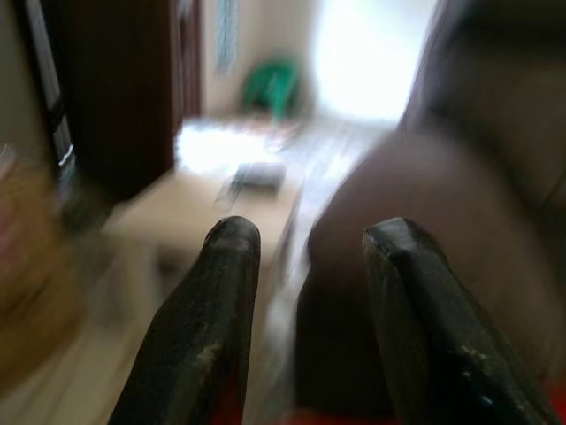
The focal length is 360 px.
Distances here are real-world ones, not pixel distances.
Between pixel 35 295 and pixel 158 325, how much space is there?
33.13 inches

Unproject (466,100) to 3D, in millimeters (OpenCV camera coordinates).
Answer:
(372, -230, 737)

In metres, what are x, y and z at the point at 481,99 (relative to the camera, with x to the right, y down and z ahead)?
(0.399, -0.229, 0.730)

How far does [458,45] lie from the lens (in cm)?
74.9

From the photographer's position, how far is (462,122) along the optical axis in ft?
2.44

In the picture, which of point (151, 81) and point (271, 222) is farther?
point (151, 81)

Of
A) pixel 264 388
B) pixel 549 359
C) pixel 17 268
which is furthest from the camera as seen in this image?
pixel 264 388

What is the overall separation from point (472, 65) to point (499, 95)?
82mm

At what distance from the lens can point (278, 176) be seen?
0.90 m

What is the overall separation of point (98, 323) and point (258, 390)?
1.449ft

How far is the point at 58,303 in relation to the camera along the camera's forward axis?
774 mm

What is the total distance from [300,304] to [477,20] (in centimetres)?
70.6

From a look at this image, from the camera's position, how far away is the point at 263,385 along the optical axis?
2.621 feet

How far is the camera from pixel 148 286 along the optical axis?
786mm

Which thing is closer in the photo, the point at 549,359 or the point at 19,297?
the point at 549,359

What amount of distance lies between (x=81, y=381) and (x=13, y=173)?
45.6 cm

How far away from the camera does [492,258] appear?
1.120 ft

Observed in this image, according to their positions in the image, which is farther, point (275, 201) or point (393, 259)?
point (275, 201)

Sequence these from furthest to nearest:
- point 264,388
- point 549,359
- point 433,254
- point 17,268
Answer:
point 264,388, point 17,268, point 549,359, point 433,254

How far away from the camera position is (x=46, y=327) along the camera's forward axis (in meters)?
0.76

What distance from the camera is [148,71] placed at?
852 millimetres

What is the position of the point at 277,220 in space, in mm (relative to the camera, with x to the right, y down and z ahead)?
(-20, 19, 746)

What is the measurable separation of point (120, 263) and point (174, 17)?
0.55 metres
